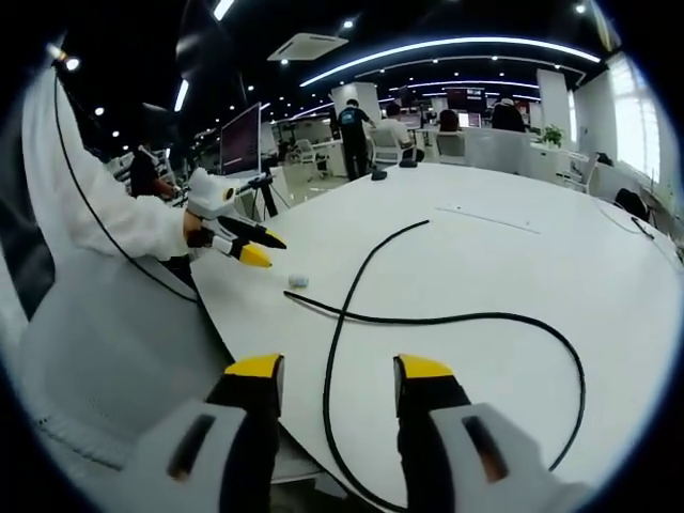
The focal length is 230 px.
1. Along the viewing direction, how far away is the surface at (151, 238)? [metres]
0.281 metres
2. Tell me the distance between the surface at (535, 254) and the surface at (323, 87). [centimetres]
666.2 centimetres
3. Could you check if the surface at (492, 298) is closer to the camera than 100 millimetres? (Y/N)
N
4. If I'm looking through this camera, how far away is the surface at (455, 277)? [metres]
0.327 metres
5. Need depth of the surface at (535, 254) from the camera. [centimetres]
31.8 centimetres
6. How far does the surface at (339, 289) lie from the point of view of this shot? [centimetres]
36.1 centimetres
